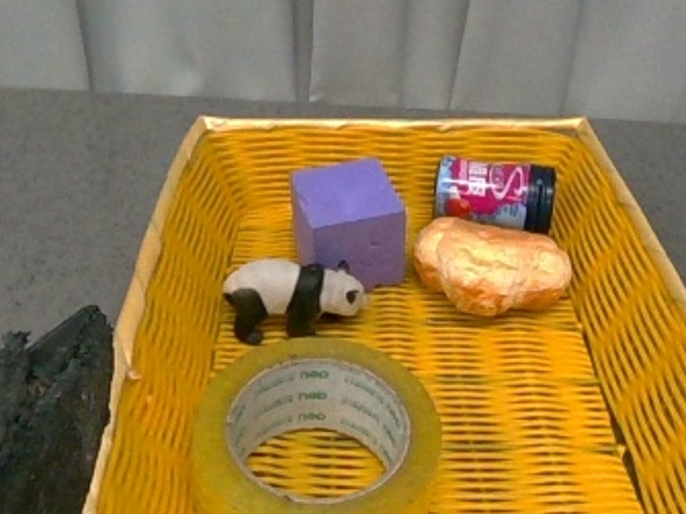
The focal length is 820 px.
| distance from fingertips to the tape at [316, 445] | 33.4 cm. |
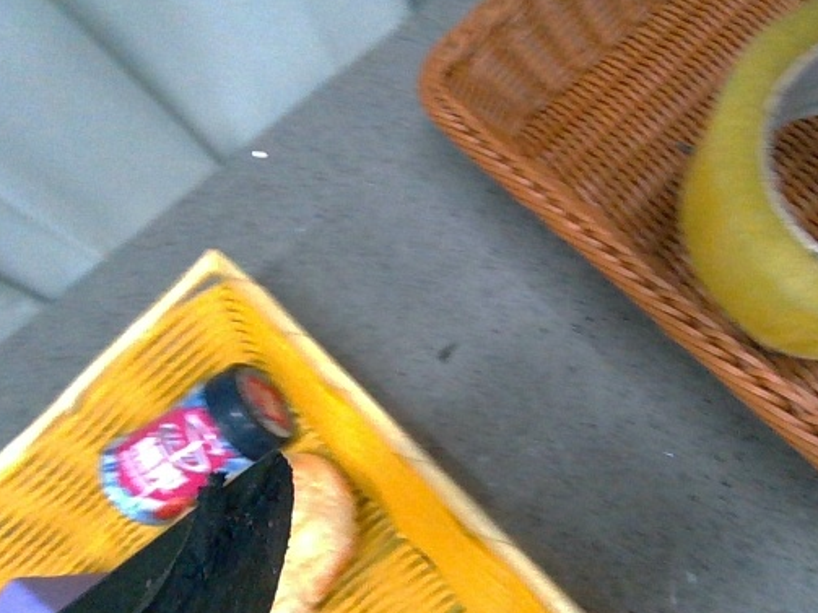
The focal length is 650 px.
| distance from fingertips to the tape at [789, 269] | 13.7 cm. |
